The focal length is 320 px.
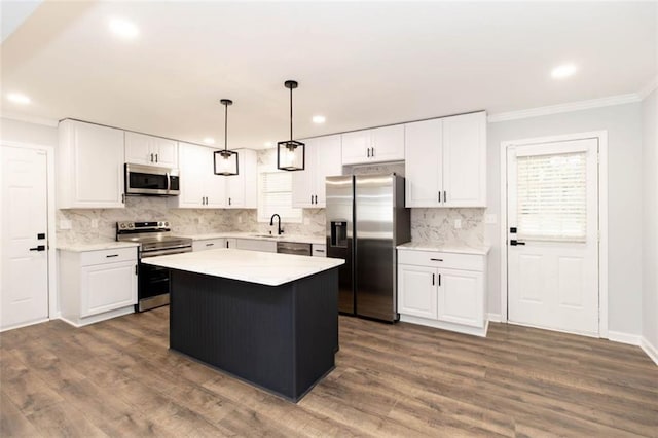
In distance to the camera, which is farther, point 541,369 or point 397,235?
point 397,235

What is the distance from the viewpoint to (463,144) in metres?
3.70

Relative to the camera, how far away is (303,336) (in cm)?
236

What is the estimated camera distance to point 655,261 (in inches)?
113

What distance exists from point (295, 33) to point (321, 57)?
34 cm

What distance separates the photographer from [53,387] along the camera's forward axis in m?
2.46

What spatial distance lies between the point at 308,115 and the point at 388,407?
9.86 ft

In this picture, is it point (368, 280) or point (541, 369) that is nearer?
point (541, 369)

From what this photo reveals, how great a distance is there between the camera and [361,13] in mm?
1865

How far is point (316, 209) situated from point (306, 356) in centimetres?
316

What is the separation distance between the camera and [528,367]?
2729 millimetres

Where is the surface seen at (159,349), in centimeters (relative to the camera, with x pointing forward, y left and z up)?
(312, 164, -126)

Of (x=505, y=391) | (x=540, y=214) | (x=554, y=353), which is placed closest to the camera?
(x=505, y=391)

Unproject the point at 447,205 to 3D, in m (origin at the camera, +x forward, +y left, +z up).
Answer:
(3.80, -1.40, 0.16)

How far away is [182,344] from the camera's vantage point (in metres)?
2.96

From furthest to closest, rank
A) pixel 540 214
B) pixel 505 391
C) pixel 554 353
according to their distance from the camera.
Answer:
pixel 540 214
pixel 554 353
pixel 505 391

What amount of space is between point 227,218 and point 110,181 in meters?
2.32

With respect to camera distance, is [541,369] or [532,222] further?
[532,222]

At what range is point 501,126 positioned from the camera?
3797mm

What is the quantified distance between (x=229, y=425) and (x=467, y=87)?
3.26 metres

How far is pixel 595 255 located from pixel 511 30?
263cm

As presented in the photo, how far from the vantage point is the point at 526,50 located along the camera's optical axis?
7.51ft

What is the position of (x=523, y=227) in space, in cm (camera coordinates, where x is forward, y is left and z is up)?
(371, -224, -10)
